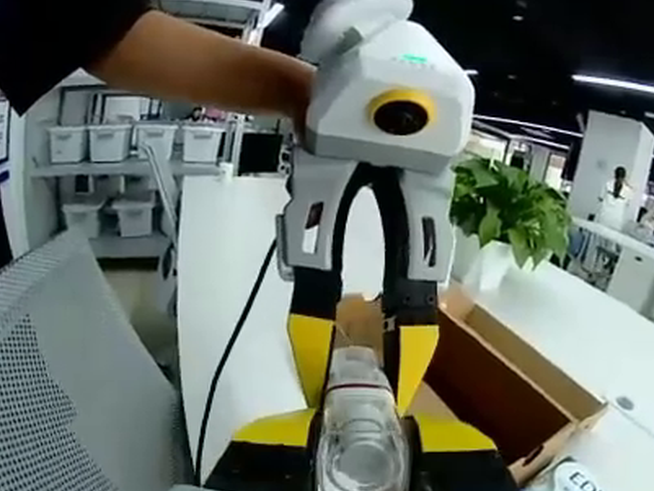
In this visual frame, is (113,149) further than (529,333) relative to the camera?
Yes

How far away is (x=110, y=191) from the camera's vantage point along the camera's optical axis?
2337mm

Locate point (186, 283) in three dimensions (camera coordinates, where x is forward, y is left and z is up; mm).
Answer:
(576, 251, -65)

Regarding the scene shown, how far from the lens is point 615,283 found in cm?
231.4

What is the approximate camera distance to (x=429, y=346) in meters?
0.154

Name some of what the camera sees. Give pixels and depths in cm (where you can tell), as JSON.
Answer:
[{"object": "open brown shoe box", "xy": [506, 379], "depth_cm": 31.6}, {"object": "black cable", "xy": [227, 351]}, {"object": "clear cap", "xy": [361, 437]}]

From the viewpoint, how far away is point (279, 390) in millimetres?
373

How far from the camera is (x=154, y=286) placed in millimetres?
2030

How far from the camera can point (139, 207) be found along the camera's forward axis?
2.165 meters

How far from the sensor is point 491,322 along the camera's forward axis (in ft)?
1.681

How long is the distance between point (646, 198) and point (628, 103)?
193.9cm

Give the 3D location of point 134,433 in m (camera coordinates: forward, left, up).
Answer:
(0.222, 0.164, -0.151)

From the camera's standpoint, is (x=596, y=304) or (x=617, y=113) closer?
(x=596, y=304)

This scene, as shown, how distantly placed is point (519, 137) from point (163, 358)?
21.114 feet

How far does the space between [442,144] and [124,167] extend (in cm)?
219.3

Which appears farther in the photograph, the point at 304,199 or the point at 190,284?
the point at 190,284

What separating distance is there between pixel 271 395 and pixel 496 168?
0.590m

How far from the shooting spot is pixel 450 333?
0.402m
